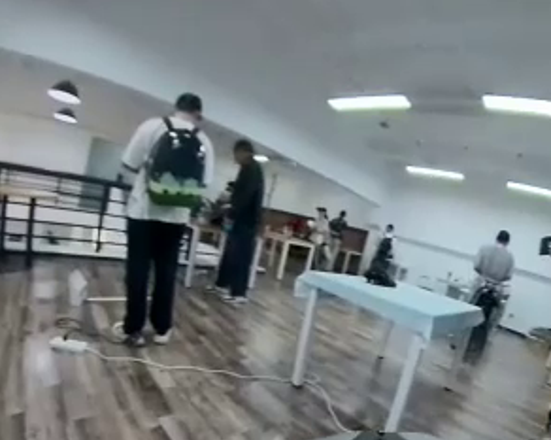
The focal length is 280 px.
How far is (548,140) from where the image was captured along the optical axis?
3085 millimetres

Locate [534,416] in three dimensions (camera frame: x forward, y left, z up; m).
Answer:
(1.265, -2.005, -1.529)

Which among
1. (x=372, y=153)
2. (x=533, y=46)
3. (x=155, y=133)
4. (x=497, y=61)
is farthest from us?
(x=372, y=153)

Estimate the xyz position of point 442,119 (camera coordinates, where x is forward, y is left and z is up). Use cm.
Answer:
(424.7, -261.8, 182.1)

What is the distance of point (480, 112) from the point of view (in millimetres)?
3542

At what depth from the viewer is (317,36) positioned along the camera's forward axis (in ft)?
12.275

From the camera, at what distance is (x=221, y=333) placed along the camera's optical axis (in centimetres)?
230.5

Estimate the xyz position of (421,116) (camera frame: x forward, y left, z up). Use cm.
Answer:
(445.1, -232.9, 188.9)

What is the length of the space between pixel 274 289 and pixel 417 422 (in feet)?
10.085

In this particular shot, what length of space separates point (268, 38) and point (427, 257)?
496.9cm

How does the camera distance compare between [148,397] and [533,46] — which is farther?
[533,46]

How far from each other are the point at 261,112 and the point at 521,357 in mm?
5703

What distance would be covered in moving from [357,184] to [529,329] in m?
5.009

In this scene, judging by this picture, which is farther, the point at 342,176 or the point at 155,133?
the point at 342,176

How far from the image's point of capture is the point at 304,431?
3.894 ft

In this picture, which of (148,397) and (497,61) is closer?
(148,397)

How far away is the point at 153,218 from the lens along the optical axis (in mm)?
1826

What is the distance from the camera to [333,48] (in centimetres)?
385.1

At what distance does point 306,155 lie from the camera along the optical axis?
222.86 inches

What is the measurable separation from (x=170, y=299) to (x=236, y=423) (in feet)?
3.308

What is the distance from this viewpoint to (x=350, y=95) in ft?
15.925

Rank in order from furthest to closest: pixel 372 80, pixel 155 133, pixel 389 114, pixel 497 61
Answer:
pixel 389 114 → pixel 372 80 → pixel 497 61 → pixel 155 133

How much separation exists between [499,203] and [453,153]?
1.413m
